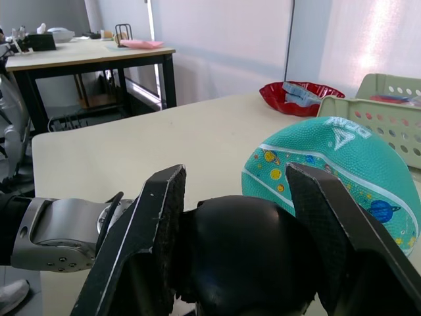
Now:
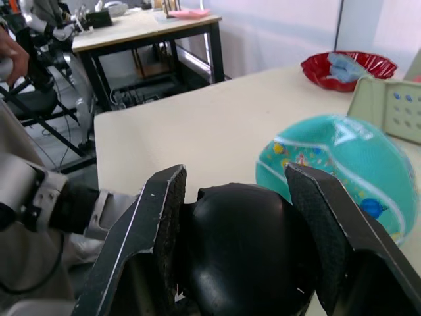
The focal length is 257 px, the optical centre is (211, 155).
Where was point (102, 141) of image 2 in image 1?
[43, 163]
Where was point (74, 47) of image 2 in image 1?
[8, 66]
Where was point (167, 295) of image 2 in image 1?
on the gripper
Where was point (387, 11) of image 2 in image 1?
[328, 50]
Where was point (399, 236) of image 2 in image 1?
[414, 241]
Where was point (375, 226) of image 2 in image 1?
on the gripper
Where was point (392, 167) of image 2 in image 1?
[398, 165]
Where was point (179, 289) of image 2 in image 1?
on the gripper
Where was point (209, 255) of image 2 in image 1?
on the gripper
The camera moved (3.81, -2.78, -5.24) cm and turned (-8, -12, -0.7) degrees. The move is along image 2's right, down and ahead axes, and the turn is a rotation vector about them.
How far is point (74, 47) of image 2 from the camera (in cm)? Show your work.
In image 1: (8, 66)
Lens distortion: too large to triangulate
Depth ≈ 121.9 cm
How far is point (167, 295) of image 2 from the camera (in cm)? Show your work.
In image 1: it moves with the camera, so can't triangulate
Depth ≈ 6.4 cm
